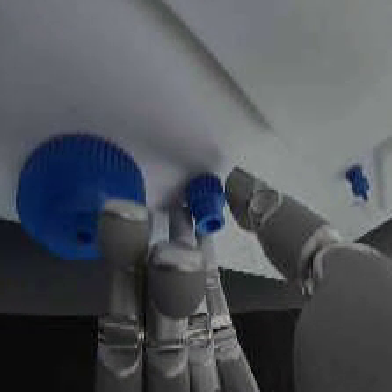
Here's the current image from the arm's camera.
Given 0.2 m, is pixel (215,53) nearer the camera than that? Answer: yes
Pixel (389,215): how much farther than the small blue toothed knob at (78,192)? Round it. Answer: around 0.13 m
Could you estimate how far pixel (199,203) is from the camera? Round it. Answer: around 0.12 m
